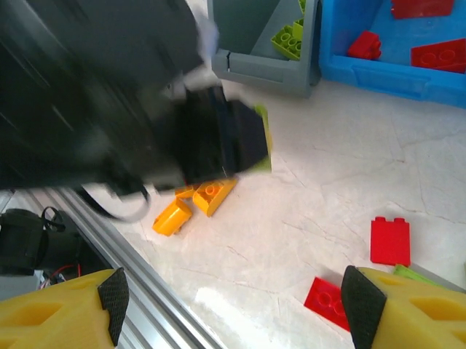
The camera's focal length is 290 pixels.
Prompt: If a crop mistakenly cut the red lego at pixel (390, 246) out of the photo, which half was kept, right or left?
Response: left

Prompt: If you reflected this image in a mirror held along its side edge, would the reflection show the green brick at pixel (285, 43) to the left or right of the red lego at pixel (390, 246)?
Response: right

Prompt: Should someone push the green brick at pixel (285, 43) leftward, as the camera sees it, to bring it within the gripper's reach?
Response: yes

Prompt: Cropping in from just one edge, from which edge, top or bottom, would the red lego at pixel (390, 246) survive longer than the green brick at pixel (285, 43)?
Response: top

